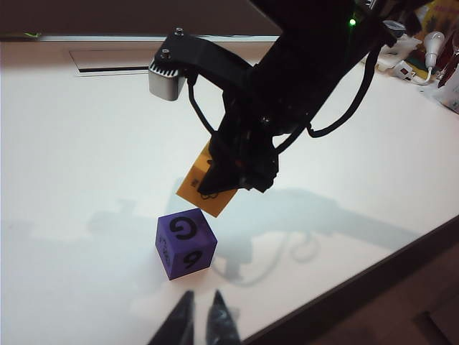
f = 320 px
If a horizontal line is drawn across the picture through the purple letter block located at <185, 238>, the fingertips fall below it.
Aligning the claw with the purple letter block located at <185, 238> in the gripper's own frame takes 2 in to the left and 6 in down.
